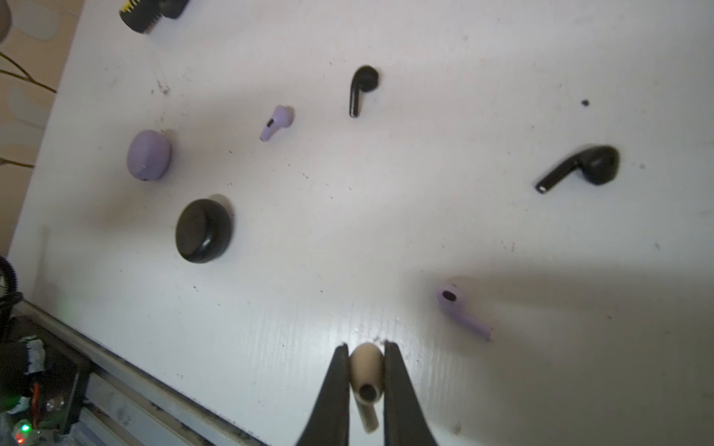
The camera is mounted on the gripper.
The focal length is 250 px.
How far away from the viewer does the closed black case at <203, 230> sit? I'd estimate 19.3 cm.
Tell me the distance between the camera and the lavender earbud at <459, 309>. Depth: 12.7 cm.
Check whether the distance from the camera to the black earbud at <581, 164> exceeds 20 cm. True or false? false
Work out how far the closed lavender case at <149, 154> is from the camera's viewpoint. About 24.5 cm from the camera.
